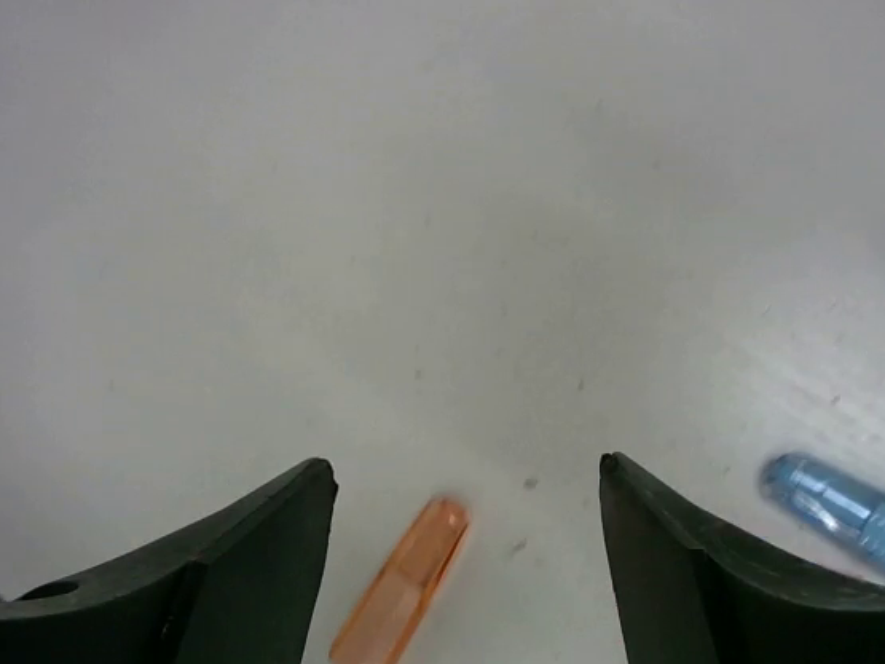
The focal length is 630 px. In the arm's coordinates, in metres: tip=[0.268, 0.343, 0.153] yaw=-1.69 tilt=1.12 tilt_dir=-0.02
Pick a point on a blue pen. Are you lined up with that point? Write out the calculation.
Blue pen: at (868, 519)
Spot straight below the gripper: (536, 501)
Offset right in the image ≈ 0.126 m
Offset up in the image ≈ -0.011 m
Image right, in the arm's axes = (cos(yaw), sin(yaw)) = (cos(-1.69), sin(-1.69)) = (-0.119, -0.993)
Image up, in the arm's axes = (-sin(yaw), cos(yaw)) = (0.993, -0.119)
Move = offset right × image right + offset up × image up = 0.126 × (-0.119, -0.993) + (-0.011) × (0.993, -0.119) = (-0.026, -0.124) m
Target = tip + move = (0.268, 0.343) + (-0.026, -0.124) = (0.242, 0.219) m
Length of the move = √((-0.026)² + (-0.124)²) = 0.127 m
Lined up (within 0.02 m)? 0.127 ≥ 0.02, so no
